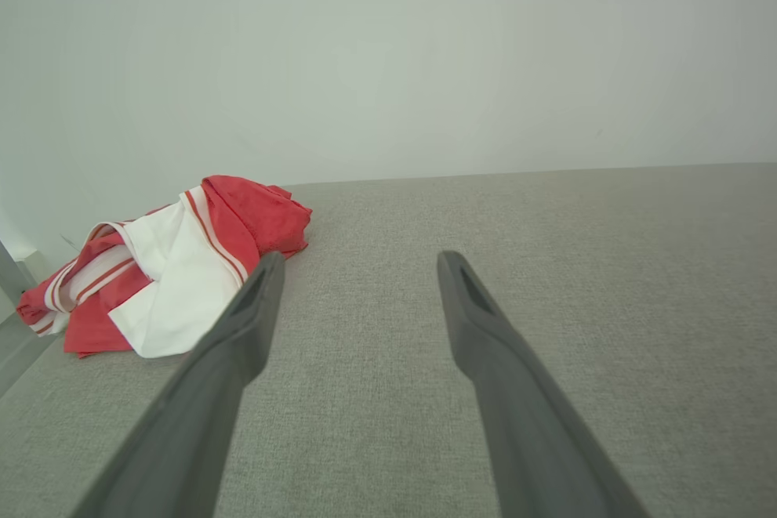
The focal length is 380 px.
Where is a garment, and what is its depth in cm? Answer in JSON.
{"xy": [139, 295], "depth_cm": 26.9}
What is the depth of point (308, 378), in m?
0.239
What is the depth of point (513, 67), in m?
0.564
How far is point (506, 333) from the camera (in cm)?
7.9
